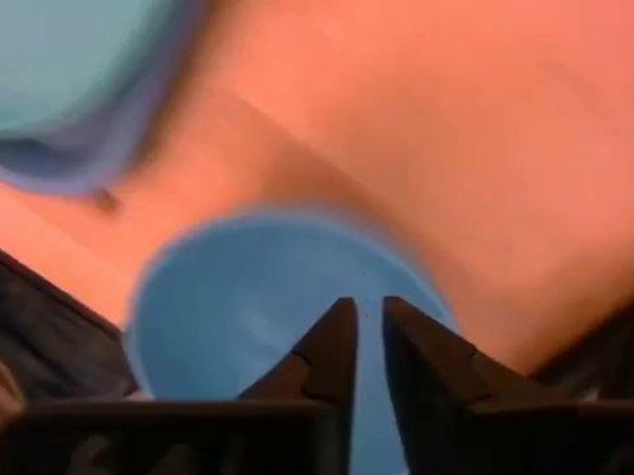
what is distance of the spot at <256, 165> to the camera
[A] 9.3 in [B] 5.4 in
A
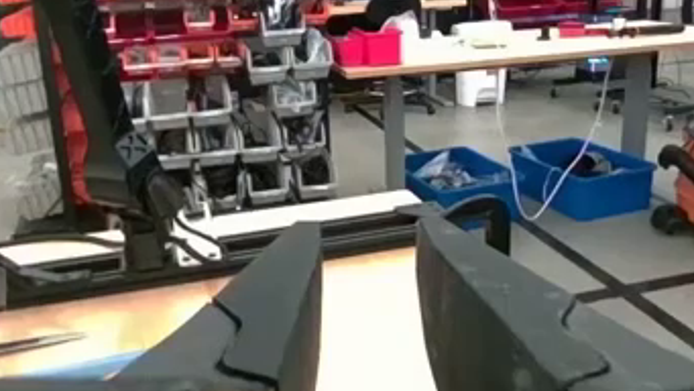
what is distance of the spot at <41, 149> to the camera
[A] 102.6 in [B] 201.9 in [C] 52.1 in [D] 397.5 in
A
